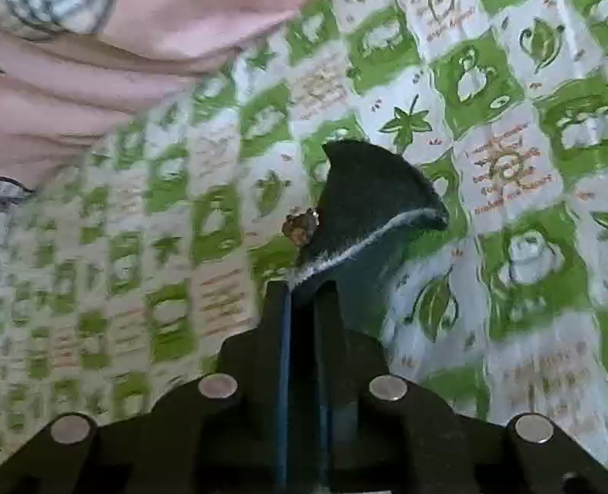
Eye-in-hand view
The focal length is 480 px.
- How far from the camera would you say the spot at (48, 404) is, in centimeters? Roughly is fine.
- Around 32 centimeters.
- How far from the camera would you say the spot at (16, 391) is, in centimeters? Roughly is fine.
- Around 35 centimeters.
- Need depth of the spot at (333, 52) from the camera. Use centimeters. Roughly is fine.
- Around 26 centimeters.
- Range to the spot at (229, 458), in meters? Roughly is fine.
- Around 0.07 meters.
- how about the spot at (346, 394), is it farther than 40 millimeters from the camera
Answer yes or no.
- Yes.
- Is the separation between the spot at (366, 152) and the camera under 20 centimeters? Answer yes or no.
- Yes.
